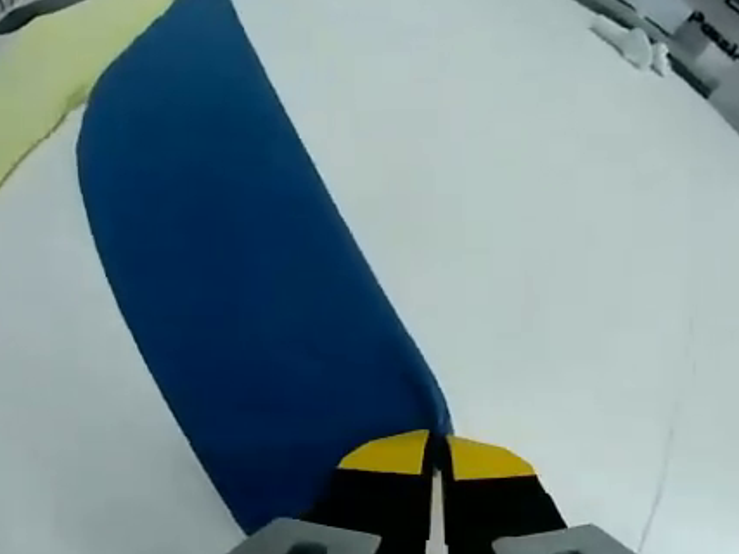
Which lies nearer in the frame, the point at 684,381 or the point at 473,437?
the point at 473,437

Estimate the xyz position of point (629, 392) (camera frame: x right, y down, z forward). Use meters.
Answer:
(0.124, 0.058, 0.140)

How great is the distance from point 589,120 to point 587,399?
0.778 feet

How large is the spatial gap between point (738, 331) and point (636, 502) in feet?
0.603

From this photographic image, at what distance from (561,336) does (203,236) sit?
15.7 cm

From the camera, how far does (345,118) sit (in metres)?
0.191

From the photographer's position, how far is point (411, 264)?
154mm

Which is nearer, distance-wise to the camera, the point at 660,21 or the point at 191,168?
the point at 191,168

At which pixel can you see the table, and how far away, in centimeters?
[584, 180], 20.5 centimeters

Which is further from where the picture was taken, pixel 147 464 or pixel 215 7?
pixel 215 7

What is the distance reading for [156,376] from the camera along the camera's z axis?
11.4cm

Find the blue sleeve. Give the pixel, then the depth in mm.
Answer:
(237,267), 128 mm

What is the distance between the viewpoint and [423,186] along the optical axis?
6.93 inches

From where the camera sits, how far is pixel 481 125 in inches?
8.25

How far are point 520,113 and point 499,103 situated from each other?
1.7cm

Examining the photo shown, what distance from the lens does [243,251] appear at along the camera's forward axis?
13.0 cm

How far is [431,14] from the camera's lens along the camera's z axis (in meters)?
0.290

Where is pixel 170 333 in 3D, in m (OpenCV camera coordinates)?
(-0.073, 0.020, 0.118)

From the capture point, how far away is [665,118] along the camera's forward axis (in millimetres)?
313
